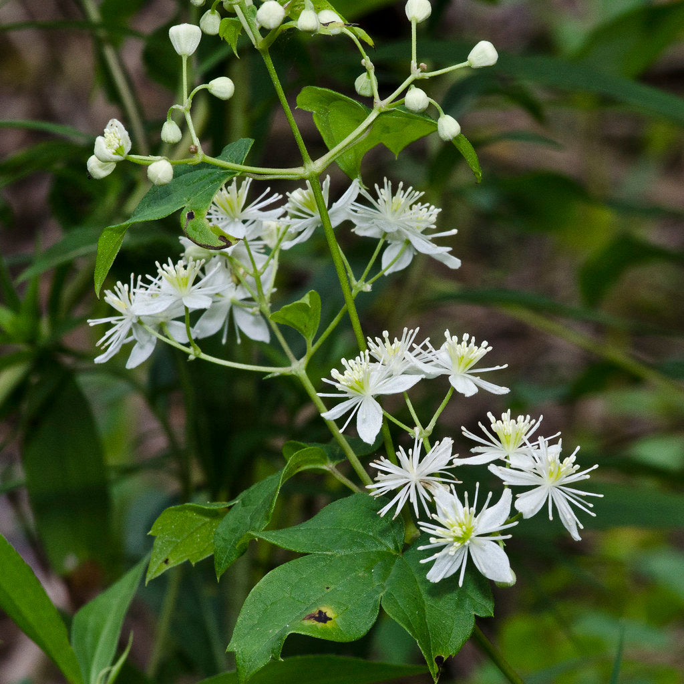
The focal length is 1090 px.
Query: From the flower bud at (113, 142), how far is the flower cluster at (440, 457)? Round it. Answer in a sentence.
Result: The straight-line distance between the flower bud at (113, 142) and the flower cluster at (440, 457) is 4in.
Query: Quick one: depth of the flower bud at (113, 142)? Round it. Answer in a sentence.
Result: The estimated depth of the flower bud at (113, 142) from the camera is 9in.
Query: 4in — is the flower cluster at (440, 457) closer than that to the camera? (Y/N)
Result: N
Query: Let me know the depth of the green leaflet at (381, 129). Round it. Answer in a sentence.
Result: Looking through the camera, the green leaflet at (381, 129) is about 10in away.
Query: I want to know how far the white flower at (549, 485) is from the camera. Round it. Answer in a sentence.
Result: Judging by eye, the white flower at (549, 485) is 9in from the camera.
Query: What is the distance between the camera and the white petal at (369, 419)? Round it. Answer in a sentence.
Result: In camera coordinates, the white petal at (369, 419) has a depth of 9in.
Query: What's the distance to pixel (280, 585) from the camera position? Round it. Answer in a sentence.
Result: Pixel (280, 585) lies at roughly 9in from the camera.
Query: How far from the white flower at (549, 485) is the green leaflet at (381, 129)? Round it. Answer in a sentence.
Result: Measured point to point, the green leaflet at (381, 129) and the white flower at (549, 485) are 4in apart.
